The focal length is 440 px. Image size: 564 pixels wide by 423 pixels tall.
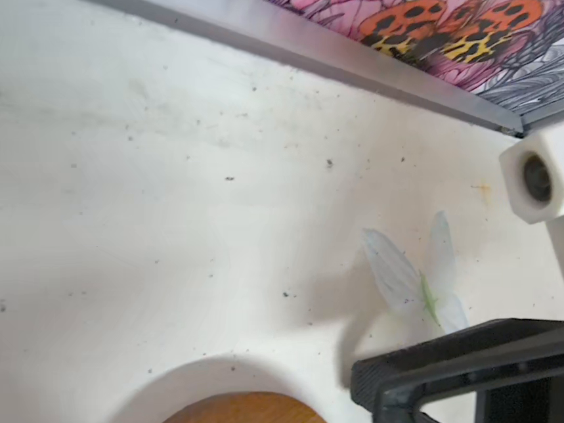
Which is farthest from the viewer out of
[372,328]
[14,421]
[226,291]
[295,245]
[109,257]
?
[372,328]

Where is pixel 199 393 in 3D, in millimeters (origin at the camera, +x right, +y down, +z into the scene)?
(-26, 55, 136)

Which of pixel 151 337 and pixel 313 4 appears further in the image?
pixel 313 4

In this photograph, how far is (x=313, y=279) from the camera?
186 millimetres

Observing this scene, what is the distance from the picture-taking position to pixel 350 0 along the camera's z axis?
258mm

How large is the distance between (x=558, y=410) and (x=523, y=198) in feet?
0.269

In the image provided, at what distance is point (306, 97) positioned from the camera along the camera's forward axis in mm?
215

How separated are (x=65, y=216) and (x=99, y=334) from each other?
3.1cm

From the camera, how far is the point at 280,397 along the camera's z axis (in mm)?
144

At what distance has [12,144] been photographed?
0.119 meters

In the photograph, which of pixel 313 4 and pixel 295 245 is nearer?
pixel 295 245

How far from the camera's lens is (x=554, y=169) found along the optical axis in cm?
16.2

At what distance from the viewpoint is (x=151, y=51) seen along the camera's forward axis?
0.158 metres

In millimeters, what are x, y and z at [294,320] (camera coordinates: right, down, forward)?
(5, 41, 173)

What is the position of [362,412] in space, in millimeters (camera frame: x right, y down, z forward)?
(36, 84, 188)

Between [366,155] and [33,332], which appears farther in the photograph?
[366,155]

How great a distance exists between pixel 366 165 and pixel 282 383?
12.3cm

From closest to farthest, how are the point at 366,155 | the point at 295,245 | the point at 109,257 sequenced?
the point at 109,257 → the point at 295,245 → the point at 366,155

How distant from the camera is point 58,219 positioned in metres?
0.121

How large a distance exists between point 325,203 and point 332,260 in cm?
2.5

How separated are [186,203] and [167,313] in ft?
0.117

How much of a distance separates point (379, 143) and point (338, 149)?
40 millimetres

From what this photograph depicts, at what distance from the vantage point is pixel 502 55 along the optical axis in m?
0.376
